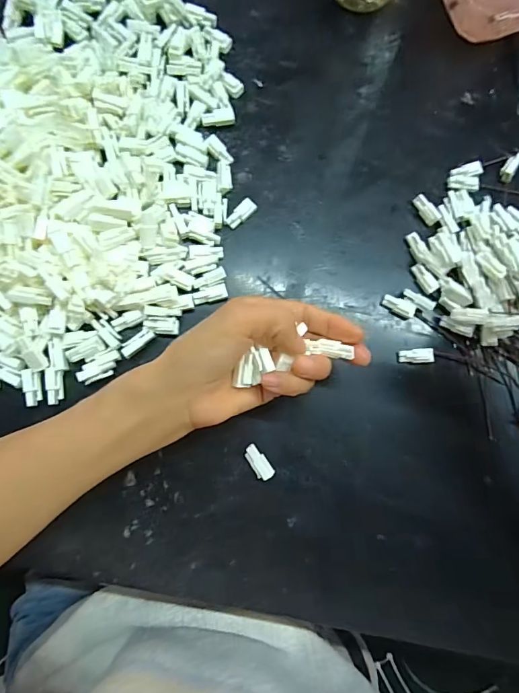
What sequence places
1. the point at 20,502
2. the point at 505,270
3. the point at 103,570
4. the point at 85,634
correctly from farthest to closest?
the point at 85,634 > the point at 505,270 > the point at 103,570 > the point at 20,502

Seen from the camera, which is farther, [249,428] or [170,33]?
[170,33]

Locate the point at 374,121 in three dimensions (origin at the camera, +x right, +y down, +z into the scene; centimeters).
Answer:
(9.7, -19.0, 34.4)

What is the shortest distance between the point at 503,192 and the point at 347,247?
0.145 m

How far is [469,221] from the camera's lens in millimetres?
325

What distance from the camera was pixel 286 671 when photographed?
0.992ft

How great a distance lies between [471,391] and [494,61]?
0.975 ft

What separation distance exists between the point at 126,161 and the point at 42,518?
245 mm

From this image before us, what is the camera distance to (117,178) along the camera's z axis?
0.963ft

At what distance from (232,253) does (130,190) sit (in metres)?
0.086

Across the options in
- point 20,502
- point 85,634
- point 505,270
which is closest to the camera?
point 20,502

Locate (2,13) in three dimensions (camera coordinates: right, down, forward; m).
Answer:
(-0.197, -0.255, 0.312)

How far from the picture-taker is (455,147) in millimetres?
350

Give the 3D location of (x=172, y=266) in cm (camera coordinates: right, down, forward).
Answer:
(-6.3, -5.8, 29.5)

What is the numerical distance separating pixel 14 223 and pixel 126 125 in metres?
0.110

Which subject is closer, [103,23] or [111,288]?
[111,288]

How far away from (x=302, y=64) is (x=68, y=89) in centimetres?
18.8

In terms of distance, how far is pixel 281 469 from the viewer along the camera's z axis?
291 mm

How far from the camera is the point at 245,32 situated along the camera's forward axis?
342 mm

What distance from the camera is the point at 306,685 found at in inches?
11.69

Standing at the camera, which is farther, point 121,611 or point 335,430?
point 121,611

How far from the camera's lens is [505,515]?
30.7 centimetres

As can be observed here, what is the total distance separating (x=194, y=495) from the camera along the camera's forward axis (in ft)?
0.924
